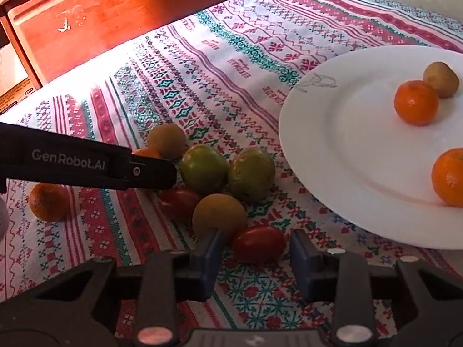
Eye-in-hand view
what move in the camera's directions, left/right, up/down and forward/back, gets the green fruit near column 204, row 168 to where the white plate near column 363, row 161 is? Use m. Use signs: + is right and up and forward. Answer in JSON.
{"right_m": 0.09, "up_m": 0.00, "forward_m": 0.00}
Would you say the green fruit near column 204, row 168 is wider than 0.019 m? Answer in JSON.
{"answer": true}
